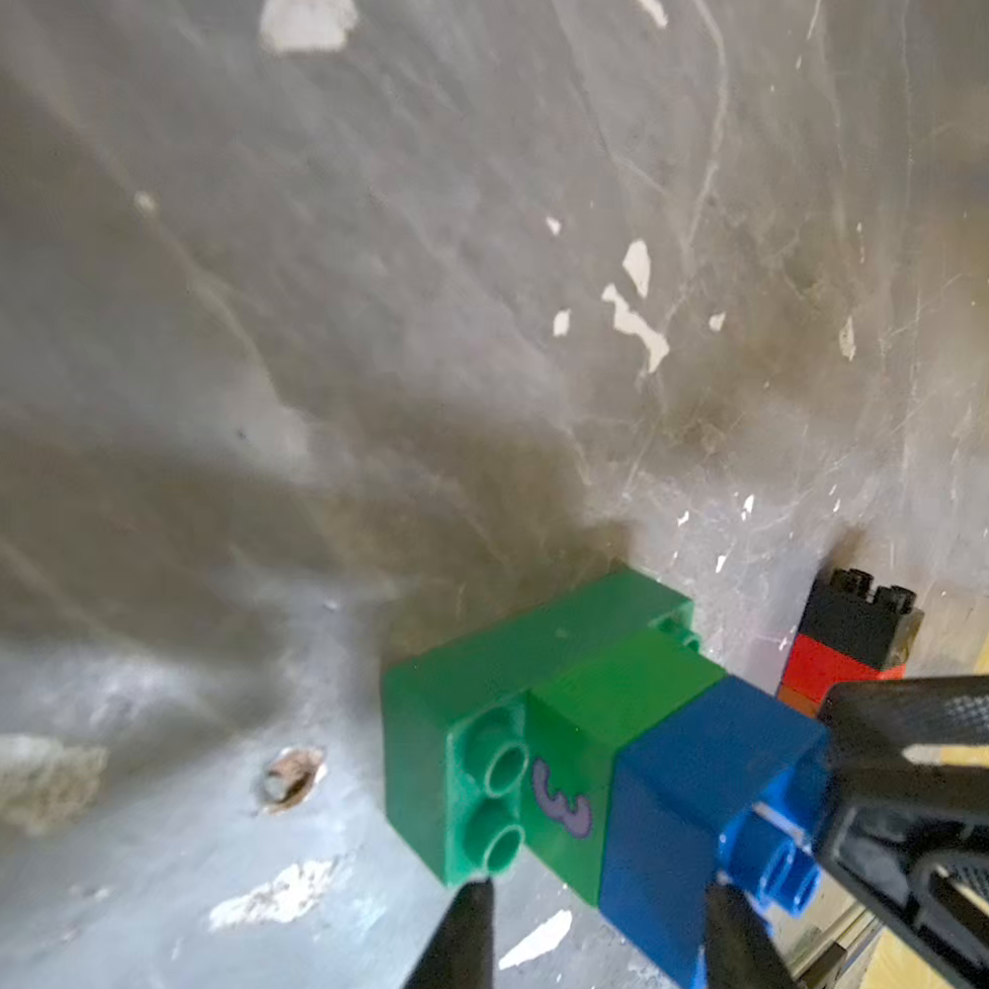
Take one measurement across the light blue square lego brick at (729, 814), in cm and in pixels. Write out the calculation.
Actual size ≈ 4.8 cm
Opposite edges: (604, 914), (826, 739)
Apparent size = √((826 - 604)² + (914 - 739)²) = 283 px
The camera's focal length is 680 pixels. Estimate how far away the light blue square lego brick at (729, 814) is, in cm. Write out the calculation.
Depth = focal length × actual size / apparent size = 680 × 4.8 / 283 = 11.5 cm
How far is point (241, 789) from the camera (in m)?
0.10
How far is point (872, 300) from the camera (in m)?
0.21
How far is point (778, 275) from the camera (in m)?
0.16
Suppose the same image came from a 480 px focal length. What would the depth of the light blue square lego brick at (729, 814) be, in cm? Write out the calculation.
Depth = focal length × actual size / apparent size = 480 × 4.8 / 283 = 8.1 cm
